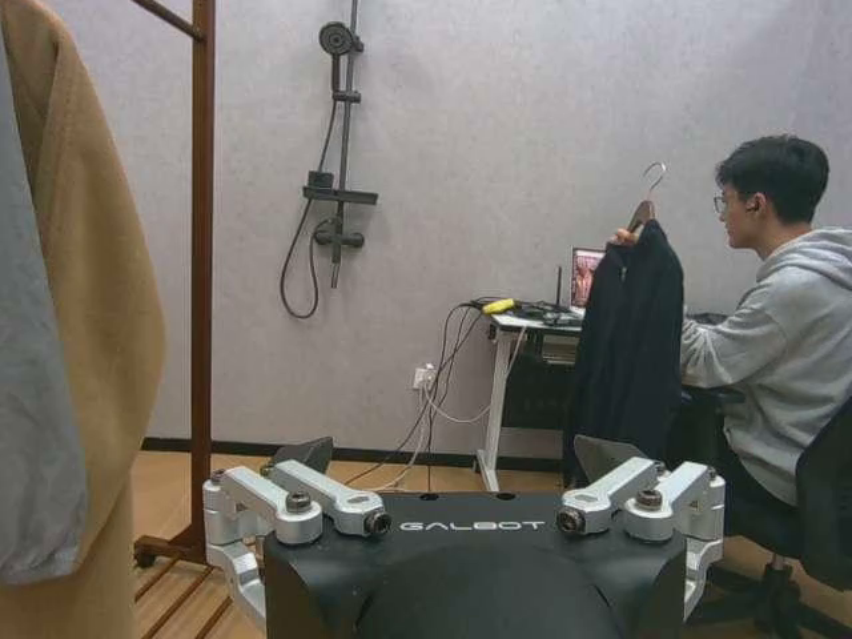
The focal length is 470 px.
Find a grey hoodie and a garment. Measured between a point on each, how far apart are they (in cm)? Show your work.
Grey hoodie: at (782, 349), depth ≈ 102.0 cm
Garment: at (626, 382), depth ≈ 102.6 cm
Difference in the image plane ≈ 35.5 cm
Depth difference = 102.6 - 102.0 = 0.6 cm
Straight-line distance = √(difference in the image plane² + depth difference²) = √(35.5² + 0.6²) = 35.5 cm
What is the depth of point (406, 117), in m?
1.846
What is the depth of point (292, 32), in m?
1.762
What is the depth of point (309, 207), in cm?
187.6
